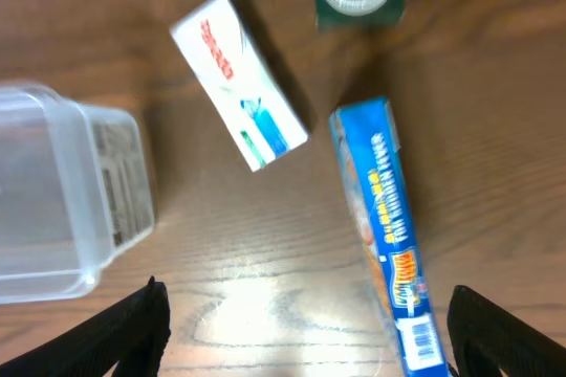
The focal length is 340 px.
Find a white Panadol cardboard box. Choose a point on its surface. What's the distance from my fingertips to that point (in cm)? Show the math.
Where the fingertips would meet: at (307, 311), depth ≈ 9.5 cm
White Panadol cardboard box: at (214, 42), depth ≈ 24.7 cm
Forward = object depth - fingertip depth = 24.7 - 9.5 = 15.2 cm
Right of the fingertips ≈ -6.8 cm
Down from the fingertips ≈ -14.0 cm
Distance = sqrt(forward^2 + right^2 + down^2) = sqrt(15.2^2 + (-6.8)^2 + (-14.0)^2) = 21.8 cm
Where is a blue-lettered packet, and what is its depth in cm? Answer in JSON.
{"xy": [361, 122], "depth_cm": 17.5}
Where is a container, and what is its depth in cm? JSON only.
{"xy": [98, 199], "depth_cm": 21.5}
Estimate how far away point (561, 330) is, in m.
0.296
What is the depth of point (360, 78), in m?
0.271
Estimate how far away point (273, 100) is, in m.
0.251
